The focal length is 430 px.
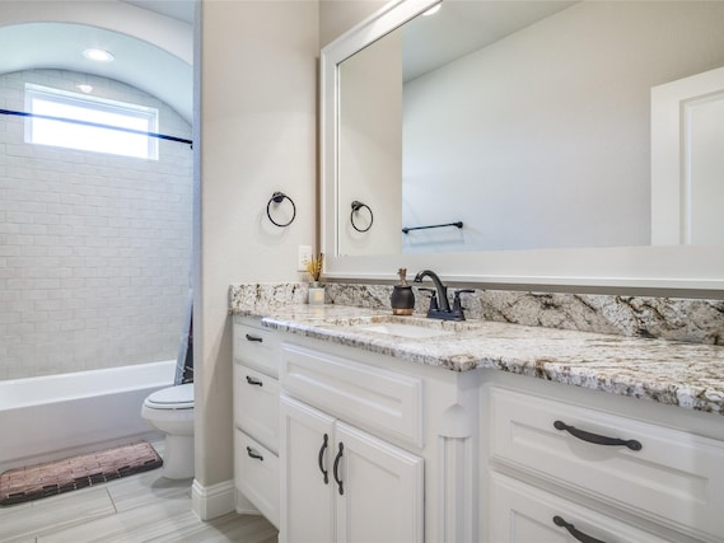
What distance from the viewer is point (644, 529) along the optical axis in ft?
2.24

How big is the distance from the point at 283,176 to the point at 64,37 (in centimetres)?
172

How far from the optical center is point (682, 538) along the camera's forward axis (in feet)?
2.12

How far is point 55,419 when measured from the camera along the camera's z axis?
2367 mm

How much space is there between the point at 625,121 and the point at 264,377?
1443 mm

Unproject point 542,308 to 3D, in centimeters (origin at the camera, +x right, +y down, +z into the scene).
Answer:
(55, 11, 131)

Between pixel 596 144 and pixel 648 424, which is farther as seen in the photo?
pixel 596 144

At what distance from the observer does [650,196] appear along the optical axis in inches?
44.9

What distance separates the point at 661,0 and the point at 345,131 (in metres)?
1.33

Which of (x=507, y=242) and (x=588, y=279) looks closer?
(x=588, y=279)

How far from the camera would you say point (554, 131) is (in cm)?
137

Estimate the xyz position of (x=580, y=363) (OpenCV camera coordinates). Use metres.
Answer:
(0.40, 0.17, 0.79)

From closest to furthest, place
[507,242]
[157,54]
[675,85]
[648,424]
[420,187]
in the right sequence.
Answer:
[648,424] < [675,85] < [507,242] < [420,187] < [157,54]

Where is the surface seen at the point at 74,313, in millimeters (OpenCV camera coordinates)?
(-2118, 309, 3194)

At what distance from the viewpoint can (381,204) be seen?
2.01 metres

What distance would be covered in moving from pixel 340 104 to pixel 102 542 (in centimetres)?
213

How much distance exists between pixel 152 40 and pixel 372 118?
62.6 inches

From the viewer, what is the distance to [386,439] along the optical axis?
1.04 m

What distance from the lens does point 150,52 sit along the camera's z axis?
278 centimetres

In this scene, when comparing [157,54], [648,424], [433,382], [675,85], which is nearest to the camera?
[648,424]

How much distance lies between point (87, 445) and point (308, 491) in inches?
74.2

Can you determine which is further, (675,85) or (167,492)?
(167,492)

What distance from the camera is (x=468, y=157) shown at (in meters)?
1.63
